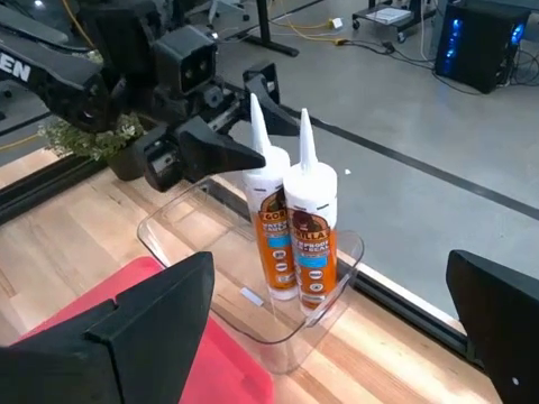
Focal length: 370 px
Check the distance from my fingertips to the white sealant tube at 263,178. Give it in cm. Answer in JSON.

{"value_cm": 24.0}

